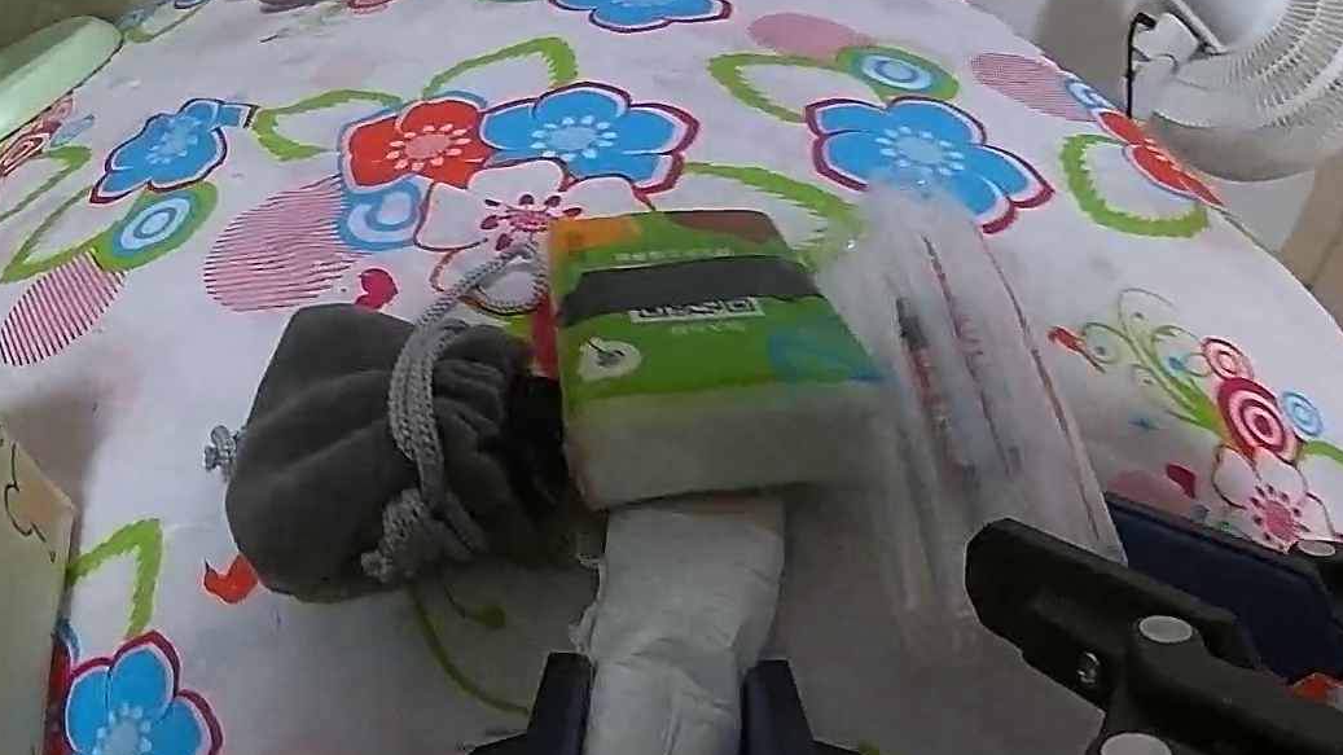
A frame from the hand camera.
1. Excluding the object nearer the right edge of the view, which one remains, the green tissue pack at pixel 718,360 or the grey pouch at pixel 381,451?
the grey pouch
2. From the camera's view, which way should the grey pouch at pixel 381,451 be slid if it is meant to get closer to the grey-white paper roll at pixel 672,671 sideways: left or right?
right
